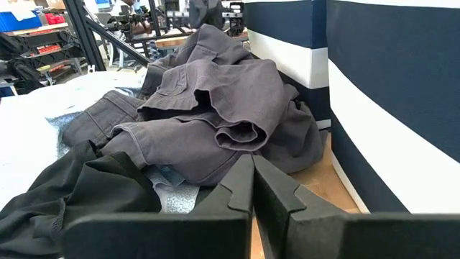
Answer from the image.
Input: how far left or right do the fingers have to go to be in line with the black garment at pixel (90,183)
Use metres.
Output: 0.141 m to the left
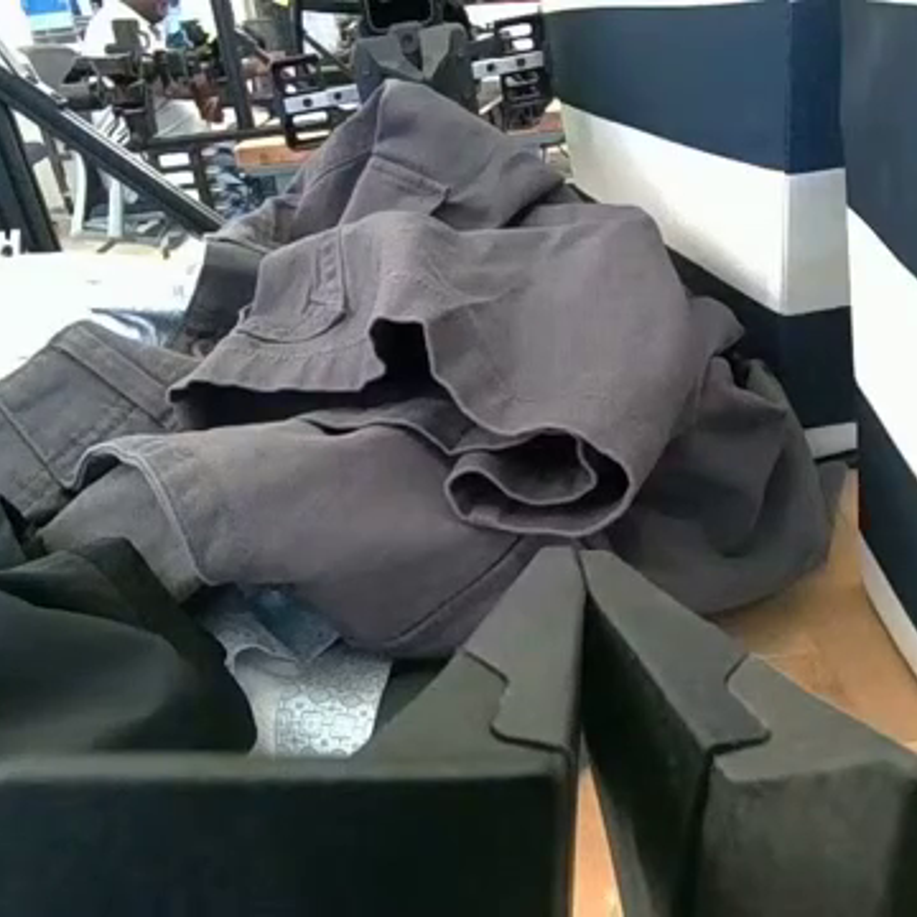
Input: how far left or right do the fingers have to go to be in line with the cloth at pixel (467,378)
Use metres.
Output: 0.021 m to the left
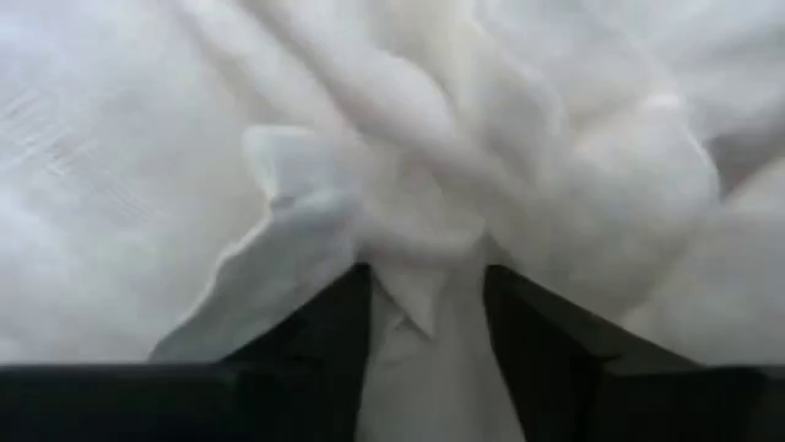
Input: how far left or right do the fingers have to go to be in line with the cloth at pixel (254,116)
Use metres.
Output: 0.047 m to the left
